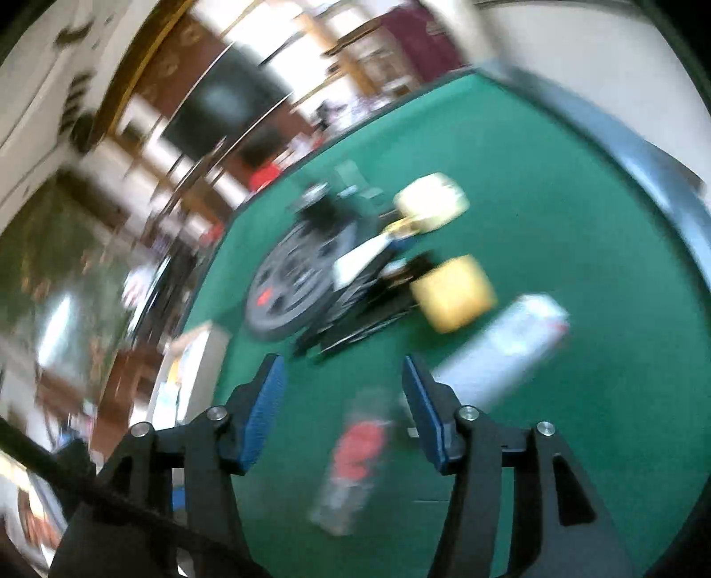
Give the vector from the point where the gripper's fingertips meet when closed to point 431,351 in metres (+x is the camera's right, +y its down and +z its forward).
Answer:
(0.059, 0.003, 0.045)

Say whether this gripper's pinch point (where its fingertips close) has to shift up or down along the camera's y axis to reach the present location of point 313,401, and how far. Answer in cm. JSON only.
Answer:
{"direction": "down", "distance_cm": 5.4}

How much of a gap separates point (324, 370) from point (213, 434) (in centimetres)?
16.7

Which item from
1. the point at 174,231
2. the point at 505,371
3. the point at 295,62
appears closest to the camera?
the point at 505,371

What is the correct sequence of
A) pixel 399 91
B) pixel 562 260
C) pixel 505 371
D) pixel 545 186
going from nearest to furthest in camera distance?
pixel 505 371 < pixel 562 260 < pixel 545 186 < pixel 399 91

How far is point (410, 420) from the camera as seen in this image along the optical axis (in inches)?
6.14

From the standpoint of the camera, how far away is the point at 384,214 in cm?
26.9

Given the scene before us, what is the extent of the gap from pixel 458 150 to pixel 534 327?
0.828 ft

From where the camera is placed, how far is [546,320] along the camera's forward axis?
10.7cm

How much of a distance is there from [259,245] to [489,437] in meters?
0.51

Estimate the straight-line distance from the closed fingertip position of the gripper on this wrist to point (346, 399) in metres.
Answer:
0.08

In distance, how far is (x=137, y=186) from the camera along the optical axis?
238.5 cm

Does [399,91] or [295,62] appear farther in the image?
[295,62]

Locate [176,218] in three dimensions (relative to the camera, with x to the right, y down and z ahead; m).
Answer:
(-1.946, -0.879, 2.730)

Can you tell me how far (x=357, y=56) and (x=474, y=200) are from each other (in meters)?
1.99

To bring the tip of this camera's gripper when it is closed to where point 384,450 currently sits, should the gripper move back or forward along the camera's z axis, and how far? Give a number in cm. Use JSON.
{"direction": "forward", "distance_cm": 2.5}

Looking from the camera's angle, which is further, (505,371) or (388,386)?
(388,386)

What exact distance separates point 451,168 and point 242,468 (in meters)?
0.31

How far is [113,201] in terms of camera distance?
2.53m

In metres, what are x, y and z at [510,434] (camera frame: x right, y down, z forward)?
(0.052, 0.044, 0.064)

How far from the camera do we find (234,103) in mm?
1701

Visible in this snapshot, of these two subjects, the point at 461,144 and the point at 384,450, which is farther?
the point at 461,144

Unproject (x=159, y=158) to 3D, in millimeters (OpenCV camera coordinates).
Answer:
(-1921, -1419, 2175)

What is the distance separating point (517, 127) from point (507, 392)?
11.38 inches

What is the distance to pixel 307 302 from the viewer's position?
296 mm

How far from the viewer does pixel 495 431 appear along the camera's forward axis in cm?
6.3

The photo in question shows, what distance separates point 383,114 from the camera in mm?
505
